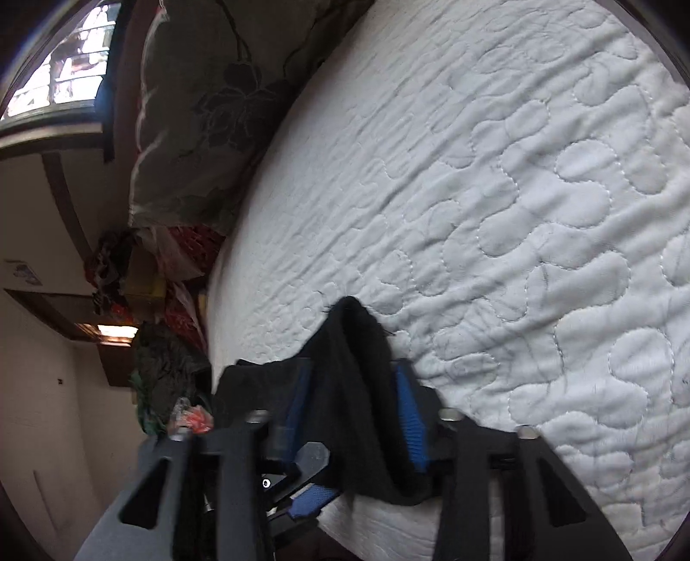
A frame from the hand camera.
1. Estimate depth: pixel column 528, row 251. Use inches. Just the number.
2.9
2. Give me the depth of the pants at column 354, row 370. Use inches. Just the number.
4.9
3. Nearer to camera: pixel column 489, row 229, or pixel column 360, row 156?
pixel column 489, row 229
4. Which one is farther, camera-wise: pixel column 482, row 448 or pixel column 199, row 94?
pixel column 199, row 94
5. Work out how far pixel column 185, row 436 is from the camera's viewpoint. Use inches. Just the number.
2.6
